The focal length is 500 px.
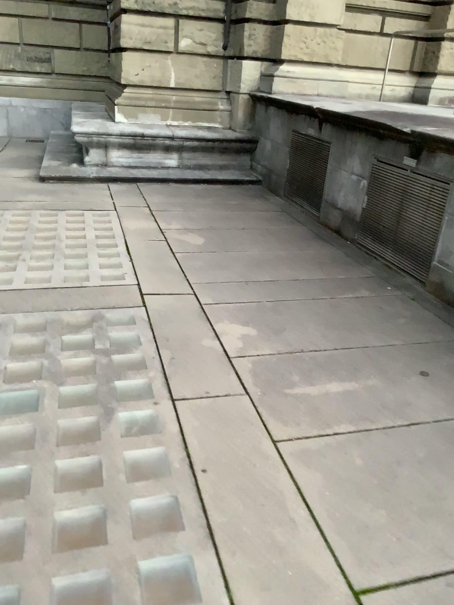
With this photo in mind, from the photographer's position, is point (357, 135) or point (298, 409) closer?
point (298, 409)

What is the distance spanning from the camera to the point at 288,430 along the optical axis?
235 cm

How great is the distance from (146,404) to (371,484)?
42.7 inches

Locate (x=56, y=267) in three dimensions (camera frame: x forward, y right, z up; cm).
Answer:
(399, -135, 23)

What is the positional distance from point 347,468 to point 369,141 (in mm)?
3552

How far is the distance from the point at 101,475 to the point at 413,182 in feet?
11.5

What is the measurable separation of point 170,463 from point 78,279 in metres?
2.10

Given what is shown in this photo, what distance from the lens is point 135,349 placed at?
291 cm

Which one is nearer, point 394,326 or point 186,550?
point 186,550

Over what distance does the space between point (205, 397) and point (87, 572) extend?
1058mm

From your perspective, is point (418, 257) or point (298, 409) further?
point (418, 257)

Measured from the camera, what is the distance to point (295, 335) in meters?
3.21

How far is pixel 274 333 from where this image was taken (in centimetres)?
323

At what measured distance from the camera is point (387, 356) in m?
3.05

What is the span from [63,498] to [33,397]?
0.70 metres

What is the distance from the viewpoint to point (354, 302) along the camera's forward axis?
3.78m

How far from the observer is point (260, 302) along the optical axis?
365 centimetres

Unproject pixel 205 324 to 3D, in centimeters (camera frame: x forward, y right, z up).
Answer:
(328, -13, -18)

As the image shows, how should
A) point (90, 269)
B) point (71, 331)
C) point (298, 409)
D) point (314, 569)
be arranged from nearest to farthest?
point (314, 569)
point (298, 409)
point (71, 331)
point (90, 269)

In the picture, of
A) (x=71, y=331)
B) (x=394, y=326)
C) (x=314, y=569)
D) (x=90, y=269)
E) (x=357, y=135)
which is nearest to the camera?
(x=314, y=569)

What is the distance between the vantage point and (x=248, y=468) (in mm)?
2090

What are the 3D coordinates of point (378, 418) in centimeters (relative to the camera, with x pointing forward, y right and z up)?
(247, 75, -60)

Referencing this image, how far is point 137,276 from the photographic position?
393 cm
